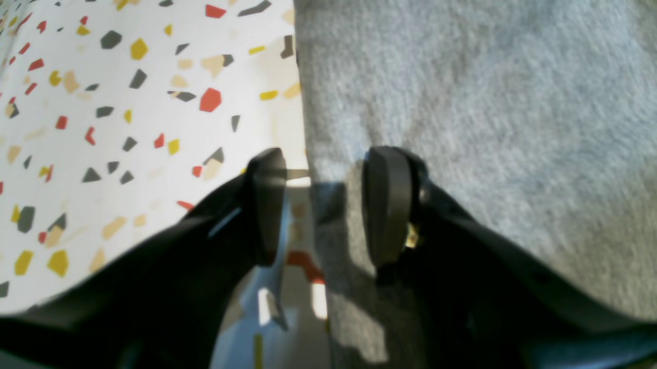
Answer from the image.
est. distance the spot at pixel (399,220) to the spot at pixel (535,291) (inches) ... 1.5
viewer distance to the spot at pixel (556,309) (inches) ... 1.9
line length the spot at pixel (579,329) to the spot at pixel (591,322) (inches) ... 0.1
